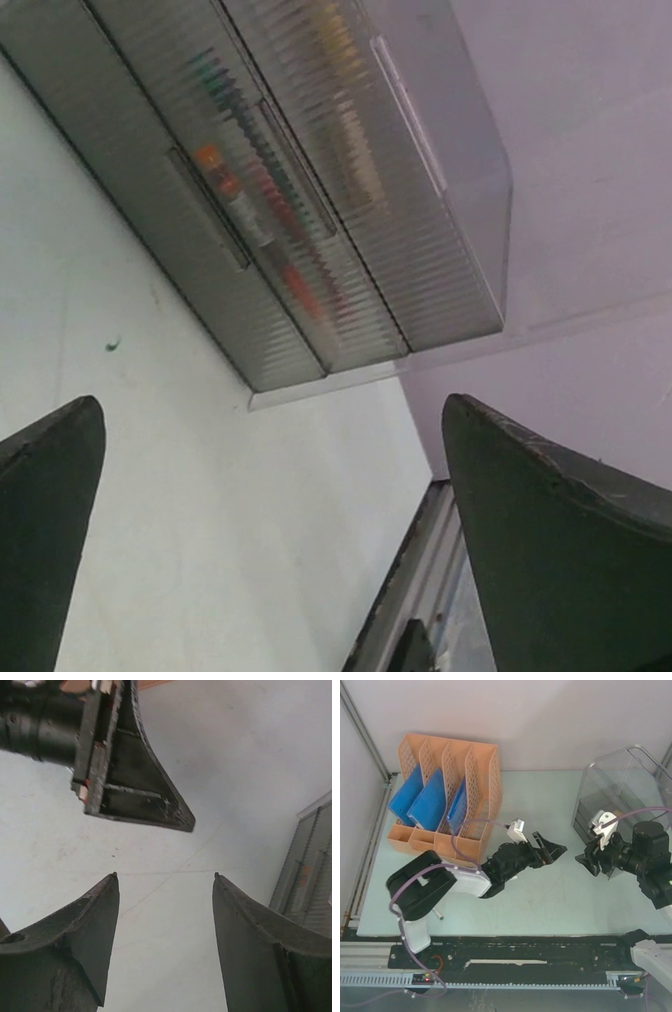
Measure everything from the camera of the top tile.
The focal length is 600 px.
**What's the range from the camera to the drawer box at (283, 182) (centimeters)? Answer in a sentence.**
I'd estimate 27.9cm.

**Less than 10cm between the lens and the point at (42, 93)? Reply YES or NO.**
NO

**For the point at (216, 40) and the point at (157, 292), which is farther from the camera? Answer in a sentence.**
It's the point at (157, 292).

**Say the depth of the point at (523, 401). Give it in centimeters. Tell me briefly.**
Maybe 65.5cm.

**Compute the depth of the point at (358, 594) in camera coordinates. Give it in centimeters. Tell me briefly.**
Roughly 43.9cm.

